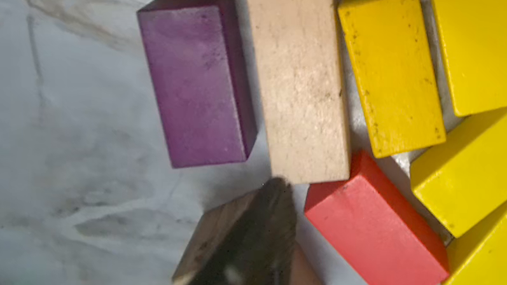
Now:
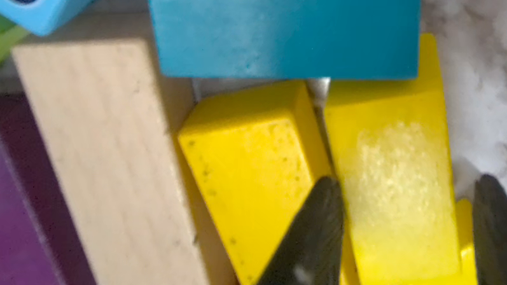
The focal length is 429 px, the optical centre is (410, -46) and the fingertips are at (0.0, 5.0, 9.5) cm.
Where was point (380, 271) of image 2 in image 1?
[470, 98]
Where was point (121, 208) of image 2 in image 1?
[293, 66]
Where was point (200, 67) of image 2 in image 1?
out of view
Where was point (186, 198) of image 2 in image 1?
[338, 58]
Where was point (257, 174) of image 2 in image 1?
[389, 37]
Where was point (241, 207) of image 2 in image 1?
[375, 64]
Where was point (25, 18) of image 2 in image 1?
out of view
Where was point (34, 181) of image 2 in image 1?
[231, 49]
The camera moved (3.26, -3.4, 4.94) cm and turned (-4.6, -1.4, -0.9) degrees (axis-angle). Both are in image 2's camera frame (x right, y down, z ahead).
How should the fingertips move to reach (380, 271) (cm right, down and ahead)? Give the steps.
Match in image 1: (470, 98)
Lens distortion: small
Without the rotation = (470, 98) rotated by (4.6, 1.4, 0.9) degrees = (477, 62)
Shift in y = 62 - 271 = -209 px
Pixels from centre = 62 - (-46) = 108 px
Depth = (focal length · move down - pixels from centre · move ahead) / shift = (429 · (-3.4) - 108 · 4.94) / (-209) = (-1458.6 - 533.52) / (-209) = -1992.12 / (-209) = 9.5 cm
Right of the camera ≈ -0.7 cm
Down from the camera ≈ 6.6 cm
From the fingertips = (right, down, depth) - fingertips = (-0.7, 6.6, 9.5) - (0.0, 5.0, 9.5) = (-0.7, 1.6, 0.0) cm
Between the fingers? maybe
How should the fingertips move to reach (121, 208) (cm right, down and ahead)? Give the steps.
Match in image 1: (293, 66)
Lens distortion: small
Without the rotation = (293, 66) rotated by (4.6, 1.4, 0.9) degrees = (305, 28)
Shift in x = 305 - 121 = 184 px
Pixels from centre = 305 - 410 = -105 px
Depth = (focal length · move right - pixels from centre · move ahead) / shift = (429 · 3.26 - (-105) · 4.94) / 184 = (1398.54 - (-518.7)) / 184 = 1917.24 / 184 = 10.4 cm
Right of the camera ≈ -7.0 cm
Down from the camera ≈ 5.7 cm
From the fingertips = (right, down, depth) - fingertips = (-7.0, 5.7, 10.4) - (0.0, 5.0, 9.5) = (-7.0, 0.7, 0.9) cm
Between the fingers? no
